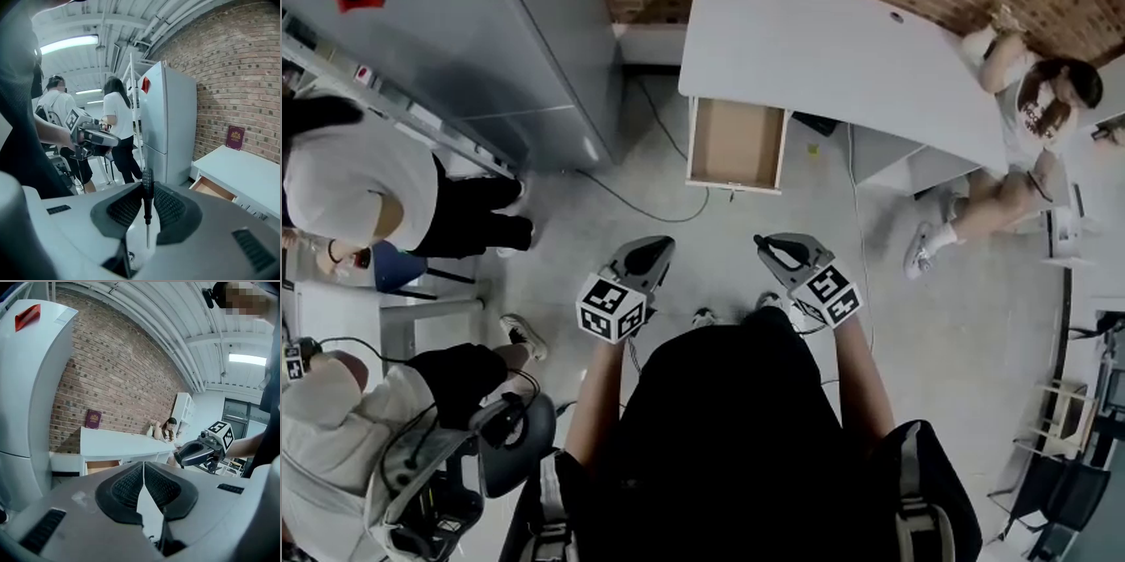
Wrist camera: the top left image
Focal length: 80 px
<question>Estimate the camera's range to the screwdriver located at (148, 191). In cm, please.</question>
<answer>10.4</answer>
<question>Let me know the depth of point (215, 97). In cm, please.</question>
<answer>63.3</answer>
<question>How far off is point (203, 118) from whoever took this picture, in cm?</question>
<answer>83.5</answer>
